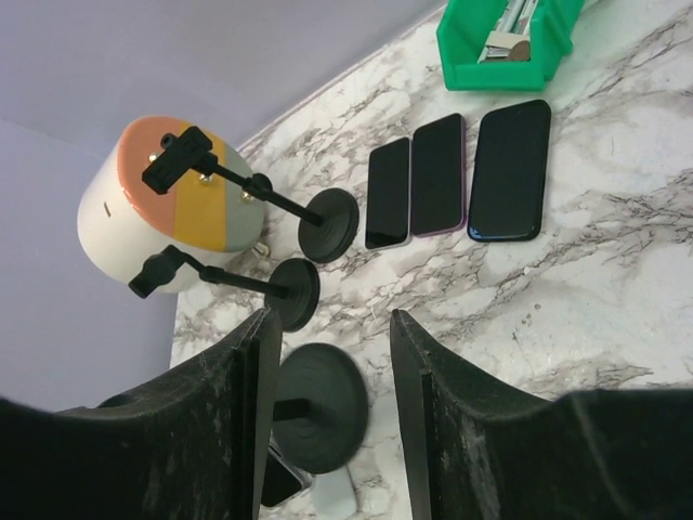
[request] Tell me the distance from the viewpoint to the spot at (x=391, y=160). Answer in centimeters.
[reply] 56cm.
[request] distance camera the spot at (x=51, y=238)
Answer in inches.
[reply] 32in.
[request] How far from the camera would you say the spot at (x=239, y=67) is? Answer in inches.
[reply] 27in.
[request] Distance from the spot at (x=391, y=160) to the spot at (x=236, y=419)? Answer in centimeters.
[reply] 50cm.
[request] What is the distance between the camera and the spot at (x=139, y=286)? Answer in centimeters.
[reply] 49cm.
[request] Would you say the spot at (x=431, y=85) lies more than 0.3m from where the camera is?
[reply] Yes.
